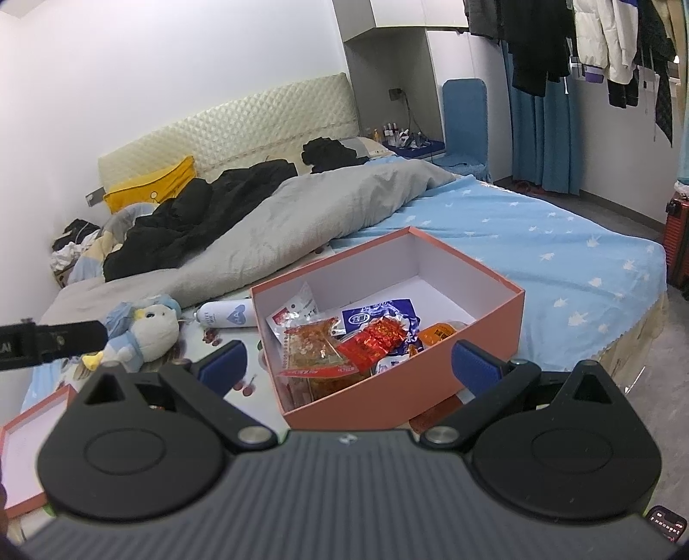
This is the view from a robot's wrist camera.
What's the depth to the surface at (451, 213)?
Answer:
88.2 cm.
Point to any snack packets, then give the depth in centimeters. Don't guess: give 'skip' if it isn't shown.
Answer:
(344, 345), 44.3 cm
Could you check which is nearer to the camera, the grey duvet @ (301, 215) or the surface at (141, 61)? Don't guess: give 'skip' if it isn't shown.
Answer:
The grey duvet @ (301, 215).
Along the viewing direction, how far away is the surface at (458, 172)?
Answer:
165.4 cm.
